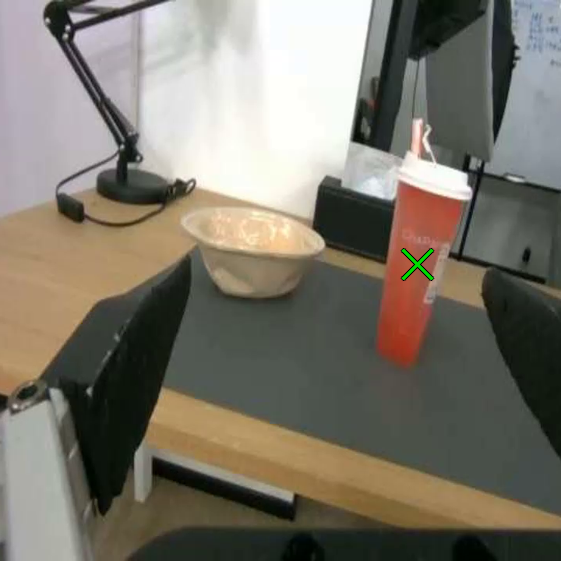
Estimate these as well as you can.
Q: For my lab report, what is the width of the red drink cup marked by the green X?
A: Around 68 millimetres.
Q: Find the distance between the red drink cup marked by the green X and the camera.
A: Around 441 millimetres.
